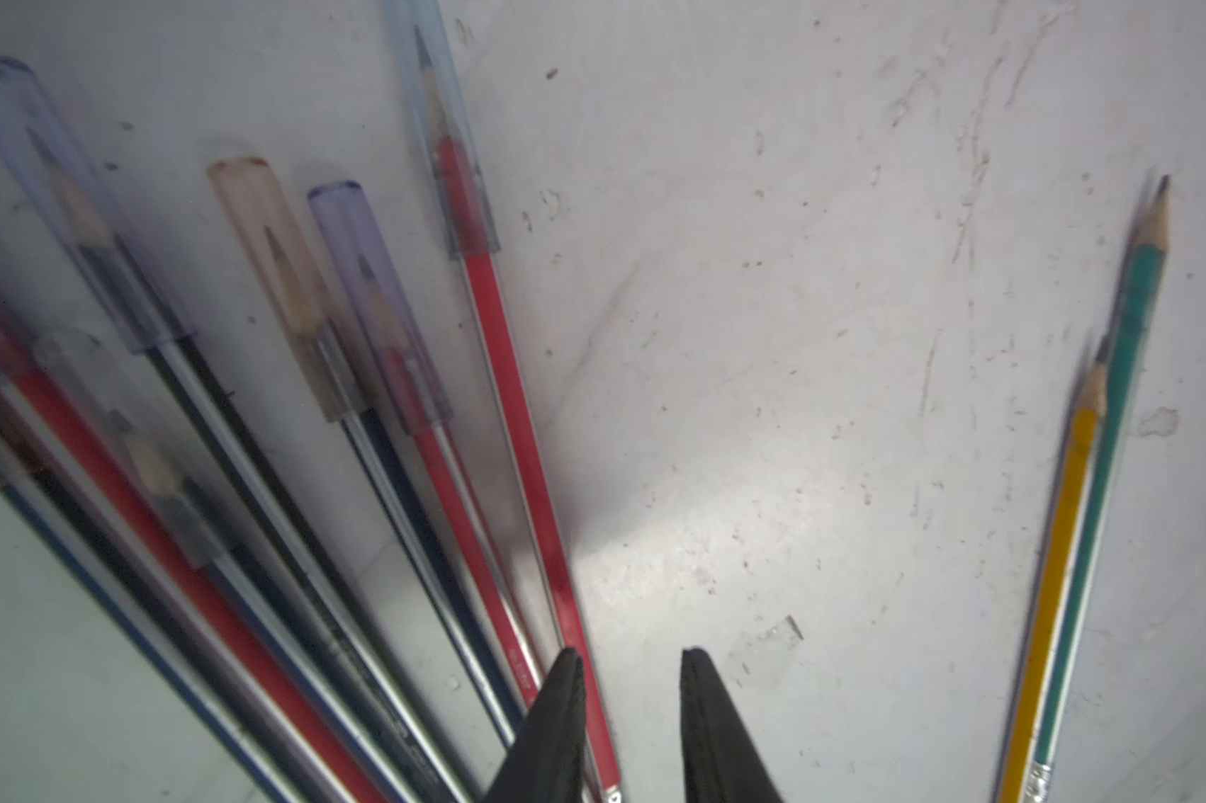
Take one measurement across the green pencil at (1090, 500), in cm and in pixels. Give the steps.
Physical span ~ 17.6 cm
Edges: (1029, 777), (1162, 178)
Span in pixels = sqrt((1162 - 1029)**2 + (777 - 178)**2) = 614 px
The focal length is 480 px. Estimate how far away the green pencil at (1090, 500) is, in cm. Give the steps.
Depth = focal length * physical span / span in pixels = 480 * 17.6 / 614 = 13.8 cm
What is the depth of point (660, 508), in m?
0.121
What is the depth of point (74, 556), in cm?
9.4
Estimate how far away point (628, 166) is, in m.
0.104
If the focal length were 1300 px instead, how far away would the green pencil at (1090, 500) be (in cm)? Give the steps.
Depth = focal length * physical span / span in pixels = 1300 * 17.6 / 614 = 37.3 cm
